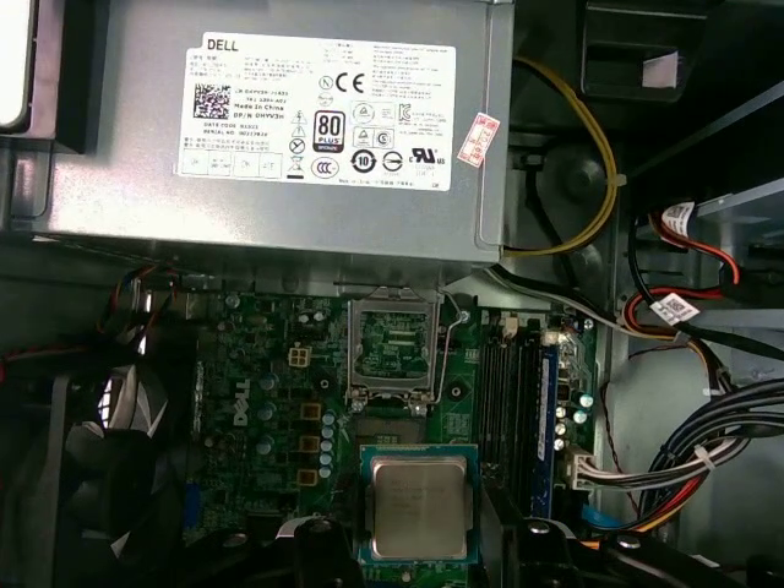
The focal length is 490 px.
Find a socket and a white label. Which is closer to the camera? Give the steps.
Socket: at (392, 349), depth ≈ 27.8 cm
White label: at (294, 123), depth ≈ 13.8 cm
Compare the depths: 13.8 < 27.8
Closer: white label
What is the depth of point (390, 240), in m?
0.138
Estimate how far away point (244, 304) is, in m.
0.278
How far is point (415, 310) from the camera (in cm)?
27.8
